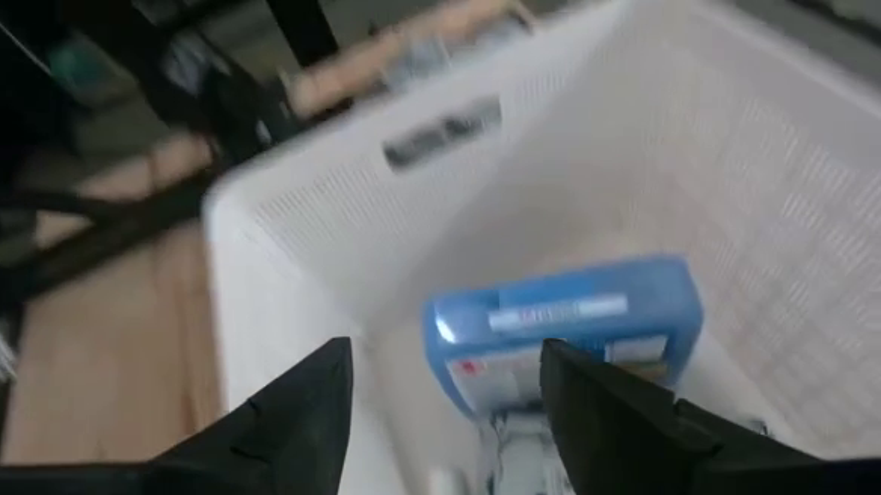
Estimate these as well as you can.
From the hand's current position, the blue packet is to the right.
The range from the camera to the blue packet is 26cm.
